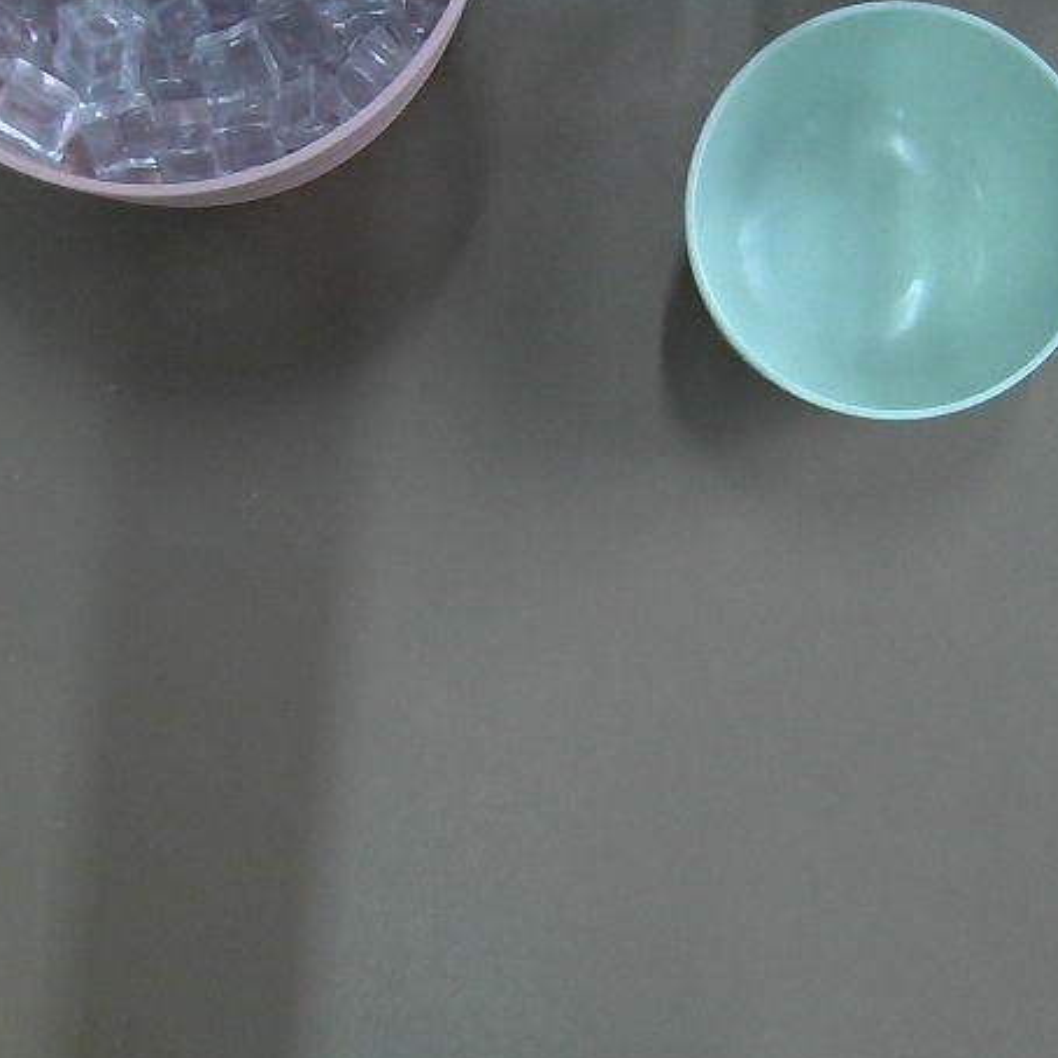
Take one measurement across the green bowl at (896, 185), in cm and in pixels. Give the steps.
Real size ≈ 13.5 cm
Edges: (896, 3), (896, 418)
Apparent size = 418 - 3 = 415 px
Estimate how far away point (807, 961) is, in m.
0.404
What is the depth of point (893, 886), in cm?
40.4
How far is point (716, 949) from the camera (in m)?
0.405
